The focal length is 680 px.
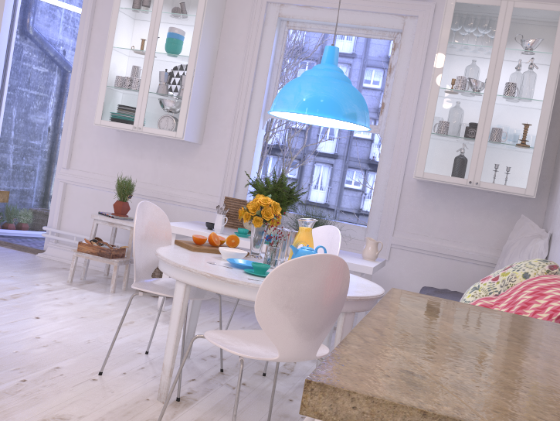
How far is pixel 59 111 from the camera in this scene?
705 centimetres

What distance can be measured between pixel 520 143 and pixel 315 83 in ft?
6.27

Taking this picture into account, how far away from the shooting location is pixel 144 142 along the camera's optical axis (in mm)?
5901

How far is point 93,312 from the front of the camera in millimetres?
4439

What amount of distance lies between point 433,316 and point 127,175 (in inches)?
188

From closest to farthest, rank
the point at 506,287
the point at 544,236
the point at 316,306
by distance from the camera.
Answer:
the point at 316,306
the point at 506,287
the point at 544,236

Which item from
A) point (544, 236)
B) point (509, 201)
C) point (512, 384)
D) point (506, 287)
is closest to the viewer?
point (512, 384)

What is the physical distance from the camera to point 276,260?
339cm

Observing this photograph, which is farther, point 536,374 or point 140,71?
point 140,71

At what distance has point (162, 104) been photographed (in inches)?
214

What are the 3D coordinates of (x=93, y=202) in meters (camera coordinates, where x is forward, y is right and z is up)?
(6.03, -1.66, 0.07)

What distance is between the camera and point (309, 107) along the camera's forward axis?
11.3ft

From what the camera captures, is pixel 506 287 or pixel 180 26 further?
pixel 180 26

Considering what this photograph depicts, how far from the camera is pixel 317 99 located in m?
3.46

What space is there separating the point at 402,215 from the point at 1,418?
3.49 metres

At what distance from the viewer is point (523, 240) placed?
4816mm

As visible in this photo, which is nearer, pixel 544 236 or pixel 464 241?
pixel 544 236

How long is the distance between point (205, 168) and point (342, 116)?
8.11 feet

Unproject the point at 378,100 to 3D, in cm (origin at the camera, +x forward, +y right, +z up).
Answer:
(553, 79, 88)

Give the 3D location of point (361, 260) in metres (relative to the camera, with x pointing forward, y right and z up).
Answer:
(4.67, 0.55, -0.34)

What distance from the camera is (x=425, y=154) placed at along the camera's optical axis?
4897mm

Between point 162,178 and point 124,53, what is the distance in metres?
1.08

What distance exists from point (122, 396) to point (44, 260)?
3.26 meters
